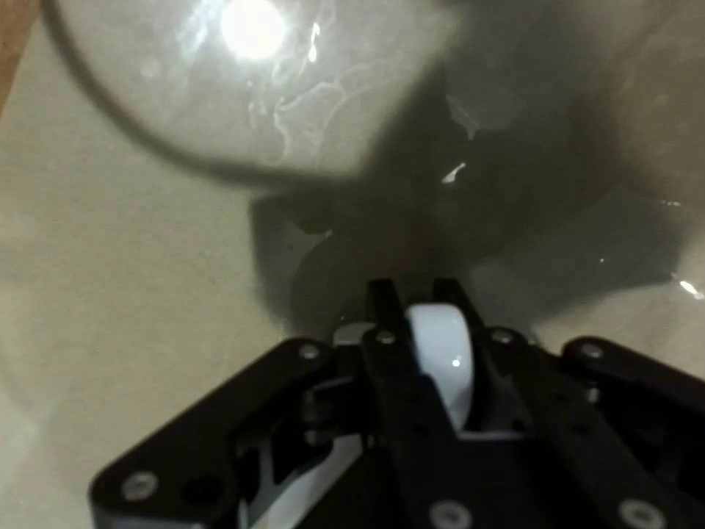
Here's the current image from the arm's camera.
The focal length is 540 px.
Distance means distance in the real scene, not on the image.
* **the point at [496, 245] / the point at [232, 56] distance:** 10 centimeters
* **the point at [496, 245]-the counter located at [316, 103] closer to camera:** the counter located at [316, 103]
* **the point at [78, 378] ↔ the counter located at [316, 103] distance:** 13 centimeters
* **the point at [78, 378] depth (from camera):** 19 centimeters
* **the point at [382, 169] distance from the point at [265, 159]:** 3 centimeters
* **the point at [232, 56] camera depth:** 14 centimeters
* **larger camera distance the point at [474, 393] or the point at [382, 169]:** the point at [382, 169]
